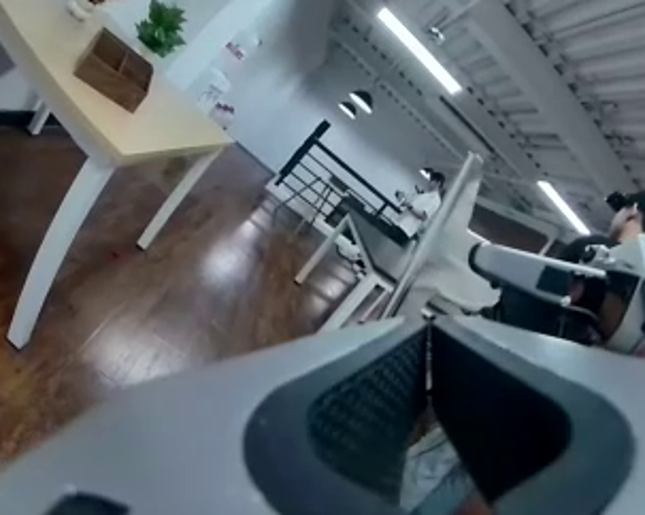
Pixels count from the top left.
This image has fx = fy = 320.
The distance from the camera to point x=367, y=107 is 4.24 m.
Relative to the camera, point x=203, y=350 sits at a depth of 1.49 m.
The camera sees point x=577, y=228 at a depth of 3.32 m.
Between point x=152, y=273 and point x=575, y=194, the more distant from the lens is point x=575, y=194.
Point x=275, y=9 lies at roughly 2.93 m from the camera.
The estimated depth of point x=605, y=335 from the camera is 0.18 m.
Measured point to point, point x=203, y=350 and point x=605, y=335 are 1.53 m apart.
